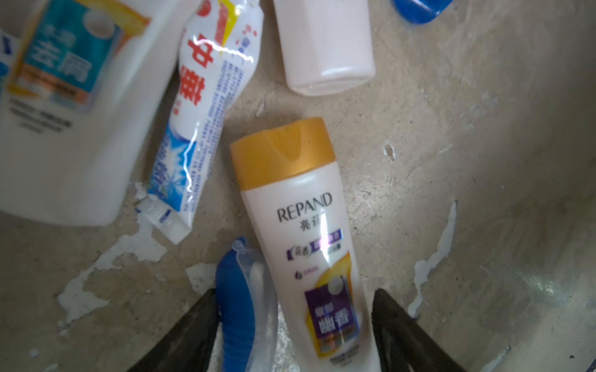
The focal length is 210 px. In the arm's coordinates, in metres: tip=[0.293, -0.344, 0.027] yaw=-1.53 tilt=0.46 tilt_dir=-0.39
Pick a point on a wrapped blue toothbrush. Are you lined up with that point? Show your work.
Wrapped blue toothbrush: at (233, 306)
Where the gripper would land: (296, 302)
Offset right in the picture ≈ -0.027 m
Offset up in the picture ≈ 0.004 m
Picture right, in the arm's axes = (cos(yaw), sin(yaw)) = (cos(-1.53), sin(-1.53)) = (0.041, -0.999)
Picture up, in the arm's axes = (-sin(yaw), cos(yaw)) = (0.999, 0.041)
Move = offset right × picture right + offset up × picture up = -0.027 × (0.041, -0.999) + 0.004 × (0.999, 0.041) = (0.003, 0.027) m
Target = tip + move = (0.293, -0.344) + (0.003, 0.027) = (0.296, -0.317) m
Length of the move = √(0.003² + 0.027²) = 0.027 m
Lined up (within 0.02 m)? 0.027 ≥ 0.02, so no
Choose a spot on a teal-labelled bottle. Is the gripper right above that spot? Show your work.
Teal-labelled bottle: at (65, 154)
Where the gripper would land: (296, 302)
Offset right in the picture ≈ -0.073 m
Offset up in the picture ≈ 0.061 m
Picture right, in the arm's axes = (cos(yaw), sin(yaw)) = (cos(-1.53), sin(-1.53)) = (0.041, -0.999)
Picture up, in the arm's axes = (-sin(yaw), cos(yaw)) = (0.999, 0.041)
Move = offset right × picture right + offset up × picture up = -0.073 × (0.041, -0.999) + 0.061 × (0.999, 0.041) = (0.058, 0.075) m
Target = tip + move = (0.293, -0.344) + (0.058, 0.075) = (0.351, -0.269) m
Length of the move = √(0.058² + 0.075²) = 0.095 m
Lined up (within 0.02 m)? 0.095 ≥ 0.02, so no
